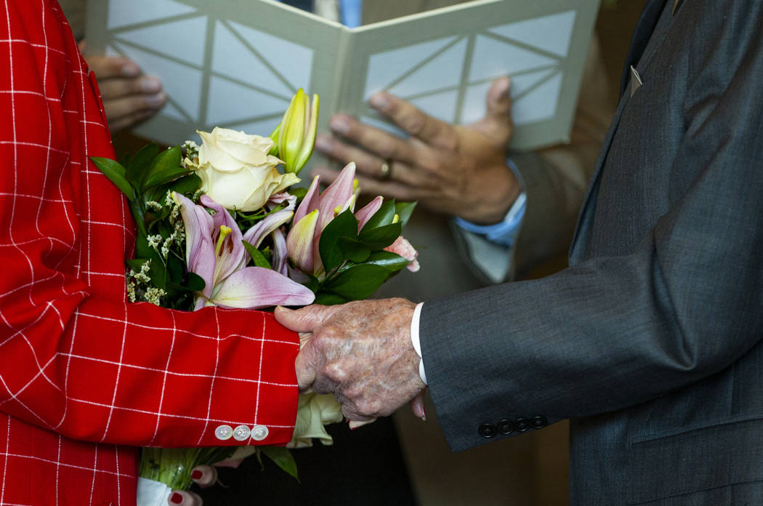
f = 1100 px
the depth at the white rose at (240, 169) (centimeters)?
91.0 cm from the camera.
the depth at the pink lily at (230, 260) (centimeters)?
92.8 cm from the camera.
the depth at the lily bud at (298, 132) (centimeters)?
96.8 cm from the camera.
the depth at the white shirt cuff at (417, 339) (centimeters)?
95.8 cm from the camera.
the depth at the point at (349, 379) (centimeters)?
95.8 cm from the camera.
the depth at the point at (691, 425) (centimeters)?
94.2 cm from the camera.
